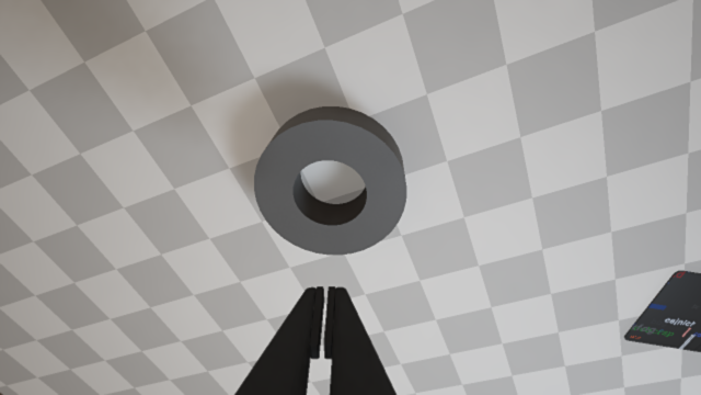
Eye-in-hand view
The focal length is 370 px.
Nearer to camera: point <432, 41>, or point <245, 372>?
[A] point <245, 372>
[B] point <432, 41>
[B] point <432, 41>
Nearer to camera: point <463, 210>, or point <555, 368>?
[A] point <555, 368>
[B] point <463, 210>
[B] point <463, 210>
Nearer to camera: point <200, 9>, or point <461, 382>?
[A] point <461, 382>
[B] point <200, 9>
[B] point <200, 9>
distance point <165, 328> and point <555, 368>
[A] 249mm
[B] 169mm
[A] 249mm
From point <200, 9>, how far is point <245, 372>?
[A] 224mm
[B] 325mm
[A] 224mm
